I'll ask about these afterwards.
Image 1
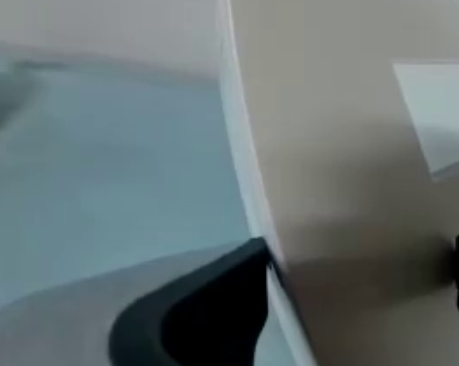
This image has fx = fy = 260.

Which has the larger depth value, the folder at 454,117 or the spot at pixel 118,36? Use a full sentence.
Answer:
Between the spot at pixel 118,36 and the folder at 454,117, the one that lies farther from the camera is the spot at pixel 118,36.
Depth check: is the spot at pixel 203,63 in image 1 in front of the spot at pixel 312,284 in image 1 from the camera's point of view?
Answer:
no
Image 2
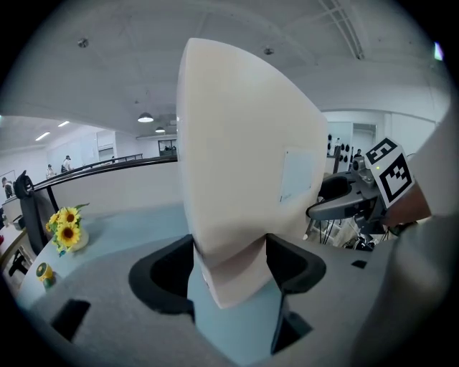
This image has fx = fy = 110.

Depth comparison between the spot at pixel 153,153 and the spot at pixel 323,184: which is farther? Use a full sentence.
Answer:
Checking the spot at pixel 153,153 against the spot at pixel 323,184, the farther from the camera turns out to be the spot at pixel 153,153.
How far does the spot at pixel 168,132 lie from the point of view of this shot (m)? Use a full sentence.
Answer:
The camera sees the spot at pixel 168,132 at a depth of 5.586 m.
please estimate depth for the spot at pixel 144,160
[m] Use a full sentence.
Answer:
Seen from the camera, the spot at pixel 144,160 lies at a depth of 0.490 m.
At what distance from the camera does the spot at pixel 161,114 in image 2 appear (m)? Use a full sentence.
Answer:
The depth of the spot at pixel 161,114 in image 2 is 4.342 m.
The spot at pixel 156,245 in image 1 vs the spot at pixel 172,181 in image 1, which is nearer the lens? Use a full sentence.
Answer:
When the spot at pixel 156,245 in image 1 and the spot at pixel 172,181 in image 1 are compared by distance to the camera, the closer is the spot at pixel 156,245 in image 1.
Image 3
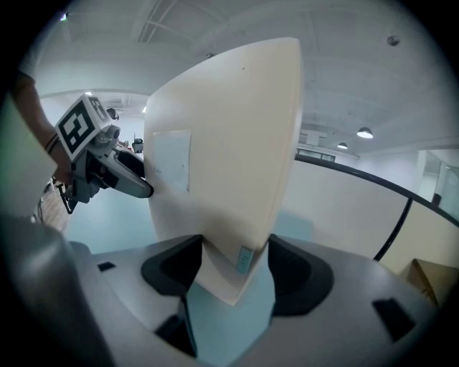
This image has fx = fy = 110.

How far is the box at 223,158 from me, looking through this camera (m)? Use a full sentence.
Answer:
The range from the camera to the box at 223,158 is 0.073 m.
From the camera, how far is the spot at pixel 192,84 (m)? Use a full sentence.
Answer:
The distance between the lens and the spot at pixel 192,84 is 0.081 m.
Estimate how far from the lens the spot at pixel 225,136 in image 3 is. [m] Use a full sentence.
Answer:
The spot at pixel 225,136 in image 3 has a depth from the camera of 0.069 m.
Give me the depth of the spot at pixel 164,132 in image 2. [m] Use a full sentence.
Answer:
As far as I can tell, the spot at pixel 164,132 in image 2 is 5.443 m from the camera.
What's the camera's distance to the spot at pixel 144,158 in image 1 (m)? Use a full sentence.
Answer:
The z-distance from the camera to the spot at pixel 144,158 in image 1 is 0.333 m.
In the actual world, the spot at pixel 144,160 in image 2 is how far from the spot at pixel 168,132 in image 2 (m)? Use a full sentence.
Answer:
From the spot at pixel 144,160 in image 2 to the spot at pixel 168,132 in image 2 it is 6.559 m.
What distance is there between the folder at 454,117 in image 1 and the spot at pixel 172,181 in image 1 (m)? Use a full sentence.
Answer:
A string stretched from the folder at 454,117 in image 1 to the spot at pixel 172,181 in image 1 would measure 0.276 m.
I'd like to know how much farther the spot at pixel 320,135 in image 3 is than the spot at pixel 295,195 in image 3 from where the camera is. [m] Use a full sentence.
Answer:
How much farther the spot at pixel 320,135 in image 3 is than the spot at pixel 295,195 in image 3 from the camera: 4.034 m.
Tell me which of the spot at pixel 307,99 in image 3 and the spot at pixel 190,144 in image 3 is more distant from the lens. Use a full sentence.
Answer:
Given the spot at pixel 307,99 in image 3 and the spot at pixel 190,144 in image 3, the farther one from the lens is the spot at pixel 307,99 in image 3.
